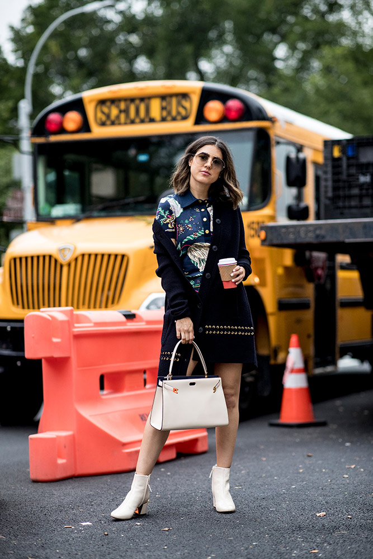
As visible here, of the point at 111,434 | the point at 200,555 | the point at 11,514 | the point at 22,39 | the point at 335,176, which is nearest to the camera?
the point at 200,555

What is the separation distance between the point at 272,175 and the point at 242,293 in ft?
12.0

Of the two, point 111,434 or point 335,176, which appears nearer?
point 111,434

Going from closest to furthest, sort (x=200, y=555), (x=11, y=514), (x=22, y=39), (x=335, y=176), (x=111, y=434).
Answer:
(x=200, y=555) < (x=11, y=514) < (x=111, y=434) < (x=335, y=176) < (x=22, y=39)

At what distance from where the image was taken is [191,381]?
4.07 m

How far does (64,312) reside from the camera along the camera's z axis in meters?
5.42

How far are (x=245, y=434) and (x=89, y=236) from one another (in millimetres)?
2082

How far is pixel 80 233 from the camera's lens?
24.5ft

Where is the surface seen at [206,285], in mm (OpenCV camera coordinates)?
(94, 31, 4238)

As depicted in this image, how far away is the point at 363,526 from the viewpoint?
4.04 meters

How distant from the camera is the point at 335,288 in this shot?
9250 mm

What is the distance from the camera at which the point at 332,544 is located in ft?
12.3

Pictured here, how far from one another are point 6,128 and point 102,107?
19.3 meters

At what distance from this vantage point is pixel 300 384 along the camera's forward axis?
7.36m

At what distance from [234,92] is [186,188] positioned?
358 centimetres

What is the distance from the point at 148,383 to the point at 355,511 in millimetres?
2204

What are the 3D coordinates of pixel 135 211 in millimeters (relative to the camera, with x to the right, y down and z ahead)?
(-468, -625, 8078)

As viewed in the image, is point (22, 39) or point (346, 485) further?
point (22, 39)

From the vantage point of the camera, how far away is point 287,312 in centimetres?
816

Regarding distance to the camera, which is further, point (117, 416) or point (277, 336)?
point (277, 336)

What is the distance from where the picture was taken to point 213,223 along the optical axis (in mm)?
4309

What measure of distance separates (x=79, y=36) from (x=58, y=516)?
102 ft

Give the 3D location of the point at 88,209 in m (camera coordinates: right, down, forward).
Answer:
(-0.93, -0.66, 8.30)
